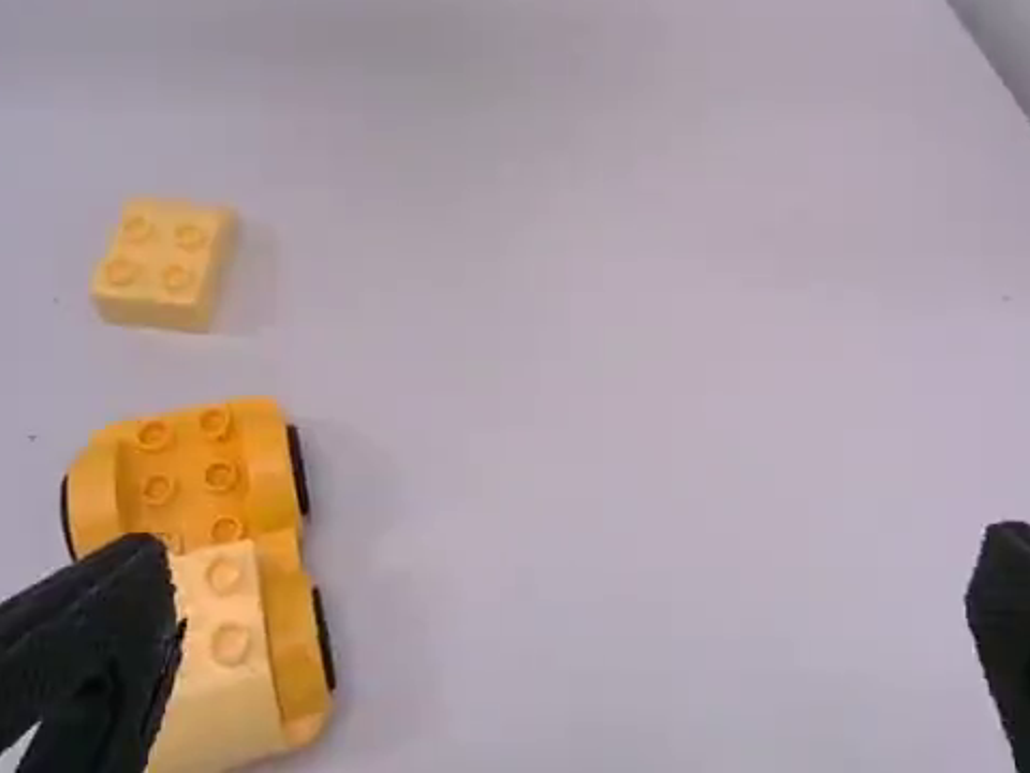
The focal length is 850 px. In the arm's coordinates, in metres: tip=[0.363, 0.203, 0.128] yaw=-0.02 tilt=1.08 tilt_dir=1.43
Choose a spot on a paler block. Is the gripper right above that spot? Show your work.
Paler block: pixel (215, 668)
Spot straight below the gripper: (452, 740)
Offset right in the picture: about -0.059 m
Offset up in the picture: about 0.009 m
Picture right, in the arm's axes = (cos(yaw), sin(yaw)) = (cos(-0.02), sin(-0.02)) = (1.000, -0.020)
Picture up, in the arm's axes = (-sin(yaw), cos(yaw)) = (0.020, 1.000)
Move = offset right * picture right + offset up * picture up = -0.059 * (1.000, -0.020) + 0.009 * (0.020, 1.000) = (-0.059, 0.010) m
Target = tip + move = (0.363, 0.203) + (-0.059, 0.010) = (0.304, 0.213) m
Length of the move = sqrt((-0.059)^2 + 0.010^2) = 0.060 m
Lined up (within 0.02 m)? 0.060 >= 0.02, so no
